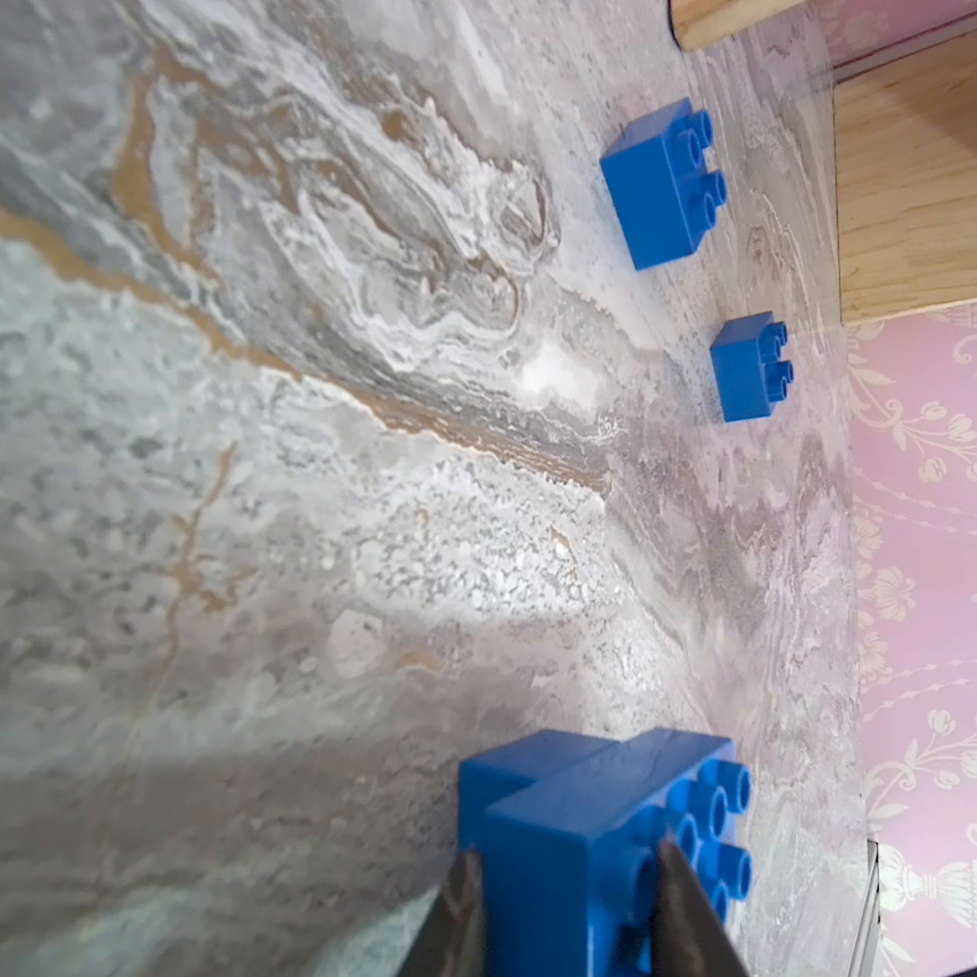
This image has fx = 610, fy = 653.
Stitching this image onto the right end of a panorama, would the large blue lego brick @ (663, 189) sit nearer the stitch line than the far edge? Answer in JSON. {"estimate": "no"}
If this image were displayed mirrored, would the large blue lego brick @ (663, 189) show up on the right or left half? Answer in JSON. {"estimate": "left"}
